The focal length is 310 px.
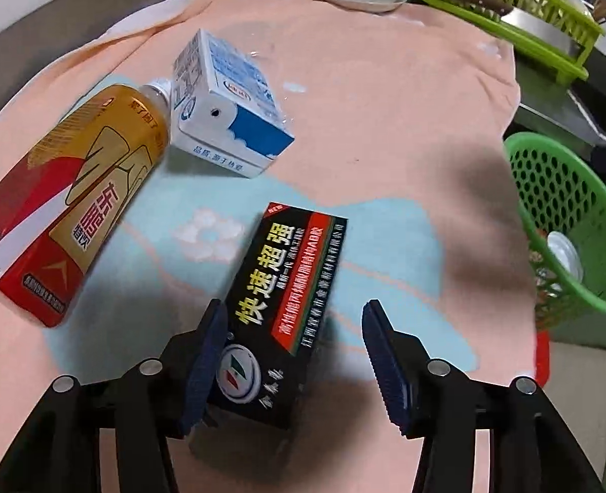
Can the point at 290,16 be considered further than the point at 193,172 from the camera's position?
Yes

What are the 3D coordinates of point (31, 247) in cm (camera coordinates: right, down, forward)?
(-11.8, 0.3, 9.8)

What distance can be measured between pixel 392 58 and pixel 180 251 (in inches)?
12.79

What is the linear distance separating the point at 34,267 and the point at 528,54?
2.512 feet

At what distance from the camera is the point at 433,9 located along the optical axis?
0.404m

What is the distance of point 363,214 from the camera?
19.0 centimetres

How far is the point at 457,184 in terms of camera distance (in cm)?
21.1

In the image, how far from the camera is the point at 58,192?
0.365 ft

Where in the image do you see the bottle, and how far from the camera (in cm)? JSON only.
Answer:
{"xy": [60, 214], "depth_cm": 11.2}

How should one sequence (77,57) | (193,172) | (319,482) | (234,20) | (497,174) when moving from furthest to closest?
(234,20), (77,57), (497,174), (193,172), (319,482)

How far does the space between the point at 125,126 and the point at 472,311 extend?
22.5 cm

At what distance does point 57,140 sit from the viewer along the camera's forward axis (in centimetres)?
12.1

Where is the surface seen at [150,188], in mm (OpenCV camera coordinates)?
(-102, -38, 189)

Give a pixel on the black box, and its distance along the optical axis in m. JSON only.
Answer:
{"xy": [282, 301], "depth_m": 0.136}

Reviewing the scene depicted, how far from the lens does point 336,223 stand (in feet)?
0.520

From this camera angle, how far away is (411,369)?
0.079 meters

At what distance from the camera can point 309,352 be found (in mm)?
125

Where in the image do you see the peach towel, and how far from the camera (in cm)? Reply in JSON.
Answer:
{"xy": [394, 113], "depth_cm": 25.1}

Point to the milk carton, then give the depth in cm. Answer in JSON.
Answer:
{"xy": [227, 103], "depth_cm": 14.5}

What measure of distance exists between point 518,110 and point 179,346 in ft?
1.562
